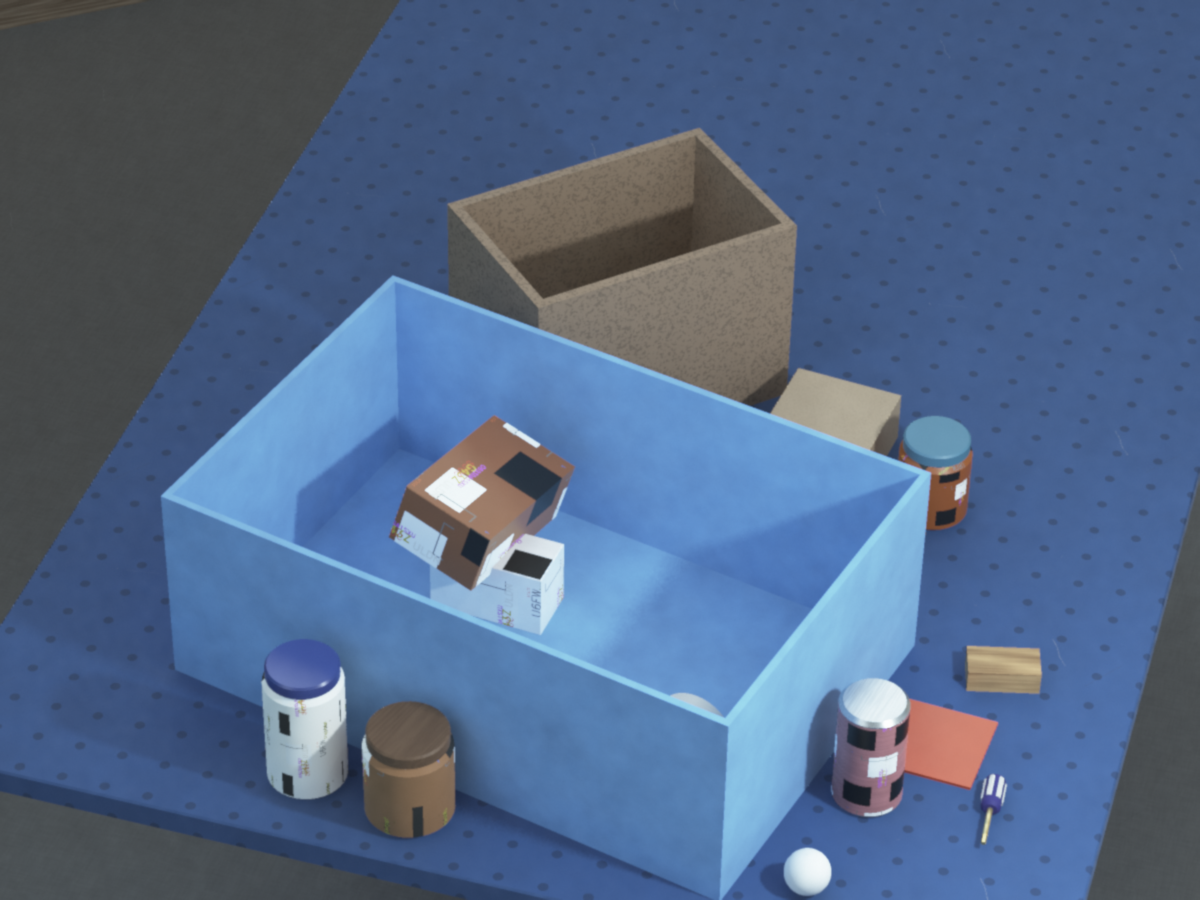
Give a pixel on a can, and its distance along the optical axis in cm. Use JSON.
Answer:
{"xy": [870, 747], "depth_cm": 329.6}

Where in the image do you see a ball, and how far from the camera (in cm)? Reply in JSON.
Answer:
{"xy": [807, 872], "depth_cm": 325.2}

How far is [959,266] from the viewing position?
4.024 metres

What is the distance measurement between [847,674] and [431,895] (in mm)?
1115

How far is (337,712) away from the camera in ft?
10.864

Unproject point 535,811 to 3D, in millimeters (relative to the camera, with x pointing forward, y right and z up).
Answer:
(3336, -60, -334)

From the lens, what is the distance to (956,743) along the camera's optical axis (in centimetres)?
343.1

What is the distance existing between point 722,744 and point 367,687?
0.387 m

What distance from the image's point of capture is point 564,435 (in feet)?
11.874

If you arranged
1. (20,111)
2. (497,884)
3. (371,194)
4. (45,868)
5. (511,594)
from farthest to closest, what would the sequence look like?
1. (20,111)
2. (45,868)
3. (371,194)
4. (511,594)
5. (497,884)

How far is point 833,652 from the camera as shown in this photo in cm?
332.3

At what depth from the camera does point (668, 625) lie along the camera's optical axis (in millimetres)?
3554

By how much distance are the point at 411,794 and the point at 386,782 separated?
25 millimetres

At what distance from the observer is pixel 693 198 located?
12.723 ft

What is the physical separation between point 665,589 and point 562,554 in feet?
0.396

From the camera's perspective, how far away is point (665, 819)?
3246mm

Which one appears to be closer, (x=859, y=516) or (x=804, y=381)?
(x=859, y=516)

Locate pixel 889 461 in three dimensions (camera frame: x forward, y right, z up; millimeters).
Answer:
(3414, 273, -11)

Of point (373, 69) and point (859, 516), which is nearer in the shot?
point (859, 516)
